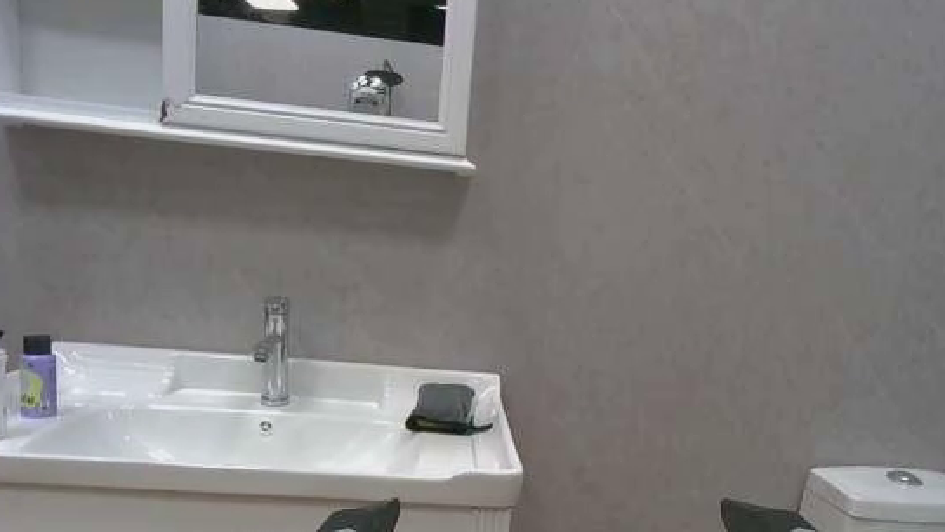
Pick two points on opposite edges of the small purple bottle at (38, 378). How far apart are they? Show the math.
True span ≈ 12.3 cm
Edge pixels: (38, 336), (38, 418)
Span in pixels = 418 - 336 = 82 px
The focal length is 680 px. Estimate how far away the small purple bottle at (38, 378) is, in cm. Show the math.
Depth = focal length · true span / span in pixels = 680 · 12.3 / 82 = 102.0 cm
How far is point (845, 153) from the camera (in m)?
1.372
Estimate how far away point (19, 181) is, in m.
1.174
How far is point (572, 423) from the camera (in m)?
1.395
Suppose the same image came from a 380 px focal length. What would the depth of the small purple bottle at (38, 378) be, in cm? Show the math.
Depth = focal length · true span / span in pixels = 380 · 12.3 / 82 = 57.0 cm
